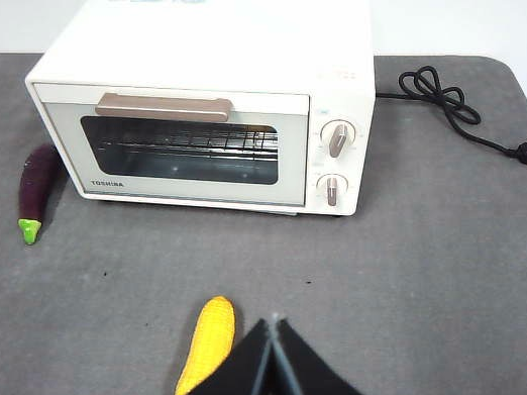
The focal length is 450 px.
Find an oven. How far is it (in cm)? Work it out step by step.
Position in the image: (209, 109)
Edges: (37, 107), (373, 107)
Size in the image = 373 - 37 = 336 px
True size ~ 35.6 cm
Distance = focal length * true size / size in the image = 450 * 35.6 / 336 = 47.7 cm
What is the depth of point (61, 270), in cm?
55.9
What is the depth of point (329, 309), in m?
0.525
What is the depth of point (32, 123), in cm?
74.0
